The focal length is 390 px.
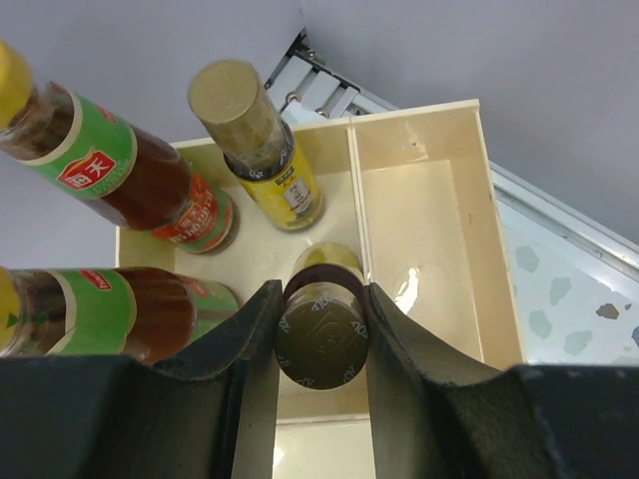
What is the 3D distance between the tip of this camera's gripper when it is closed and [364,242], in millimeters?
77

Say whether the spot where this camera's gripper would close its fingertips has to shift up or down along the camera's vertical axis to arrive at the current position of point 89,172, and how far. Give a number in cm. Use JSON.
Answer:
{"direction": "up", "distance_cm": 4.9}

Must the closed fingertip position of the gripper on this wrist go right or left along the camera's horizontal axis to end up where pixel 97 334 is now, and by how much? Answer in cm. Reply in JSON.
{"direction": "left", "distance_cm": 8.4}

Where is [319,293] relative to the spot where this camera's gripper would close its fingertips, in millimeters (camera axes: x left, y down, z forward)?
(1, -4, -33)

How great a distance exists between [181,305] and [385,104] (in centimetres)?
24.5

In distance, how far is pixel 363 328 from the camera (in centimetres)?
11.3

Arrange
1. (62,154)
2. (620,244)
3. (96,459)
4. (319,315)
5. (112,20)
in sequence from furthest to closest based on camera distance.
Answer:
(620,244)
(112,20)
(62,154)
(319,315)
(96,459)

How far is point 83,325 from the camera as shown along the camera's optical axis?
0.14m

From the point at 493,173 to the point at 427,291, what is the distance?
117 millimetres

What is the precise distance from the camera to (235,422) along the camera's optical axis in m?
0.07

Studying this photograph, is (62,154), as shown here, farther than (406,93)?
No

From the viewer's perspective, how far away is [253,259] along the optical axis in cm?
29.5

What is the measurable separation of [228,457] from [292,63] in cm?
34.4

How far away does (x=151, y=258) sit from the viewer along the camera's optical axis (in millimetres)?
269

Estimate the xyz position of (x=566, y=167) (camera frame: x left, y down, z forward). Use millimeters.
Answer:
(-173, -57, 280)

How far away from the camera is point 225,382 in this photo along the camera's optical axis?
0.06 meters

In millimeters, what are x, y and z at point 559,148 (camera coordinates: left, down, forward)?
(-160, -67, 268)

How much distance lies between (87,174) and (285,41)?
0.763 feet

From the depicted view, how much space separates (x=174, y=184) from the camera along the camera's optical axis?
0.683 ft

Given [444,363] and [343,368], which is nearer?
[444,363]

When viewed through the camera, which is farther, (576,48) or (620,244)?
(620,244)

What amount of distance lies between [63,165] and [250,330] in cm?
11.6

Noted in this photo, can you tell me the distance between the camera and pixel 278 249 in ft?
0.97

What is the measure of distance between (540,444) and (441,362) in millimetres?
43

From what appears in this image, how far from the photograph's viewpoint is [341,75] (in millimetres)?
346

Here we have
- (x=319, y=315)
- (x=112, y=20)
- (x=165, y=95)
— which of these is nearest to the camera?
(x=319, y=315)

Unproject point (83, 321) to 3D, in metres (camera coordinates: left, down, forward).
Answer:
(0.087, 0.027, 0.138)
